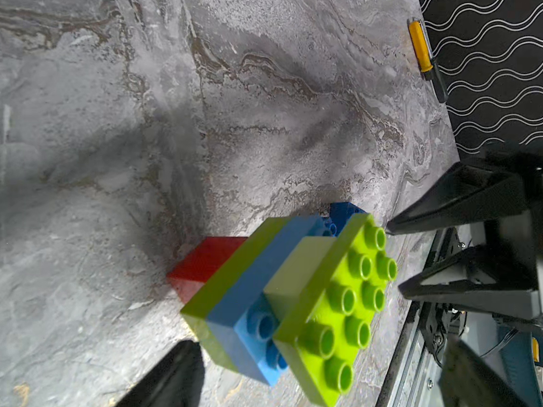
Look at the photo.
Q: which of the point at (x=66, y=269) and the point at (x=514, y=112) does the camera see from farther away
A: point at (x=514, y=112)
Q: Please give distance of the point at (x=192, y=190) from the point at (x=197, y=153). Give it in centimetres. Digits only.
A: 2.1
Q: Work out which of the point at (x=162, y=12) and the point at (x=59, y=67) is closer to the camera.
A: point at (x=59, y=67)
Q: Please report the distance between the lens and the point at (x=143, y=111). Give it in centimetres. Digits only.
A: 18.4
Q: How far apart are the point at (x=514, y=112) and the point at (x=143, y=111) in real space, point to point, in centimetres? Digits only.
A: 64.9
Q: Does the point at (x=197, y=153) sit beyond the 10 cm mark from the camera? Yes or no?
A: Yes.
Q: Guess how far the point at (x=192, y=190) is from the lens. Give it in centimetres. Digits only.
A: 20.2
